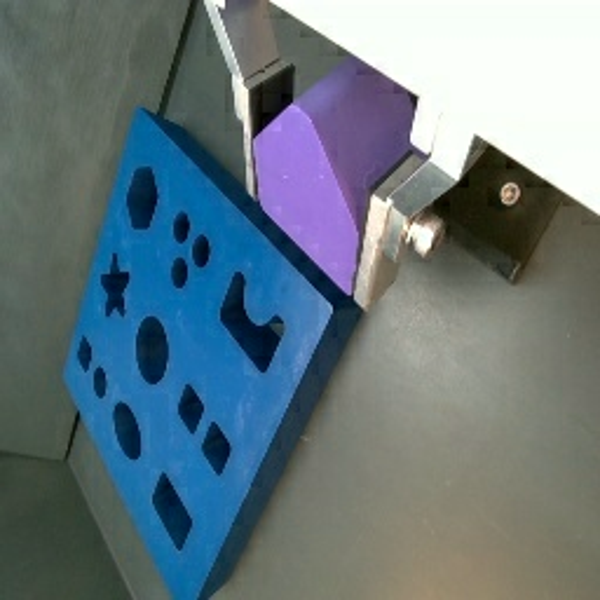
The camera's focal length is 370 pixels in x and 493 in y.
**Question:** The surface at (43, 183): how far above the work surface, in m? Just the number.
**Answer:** 0.068

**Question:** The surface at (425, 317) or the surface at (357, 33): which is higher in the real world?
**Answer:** surface at (357, 33)

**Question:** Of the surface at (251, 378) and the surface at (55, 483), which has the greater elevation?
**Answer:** surface at (251, 378)

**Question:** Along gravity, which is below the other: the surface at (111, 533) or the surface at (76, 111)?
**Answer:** surface at (111, 533)

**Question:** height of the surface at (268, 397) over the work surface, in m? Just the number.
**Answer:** 0.049

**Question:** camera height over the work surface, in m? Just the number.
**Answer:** 0.246

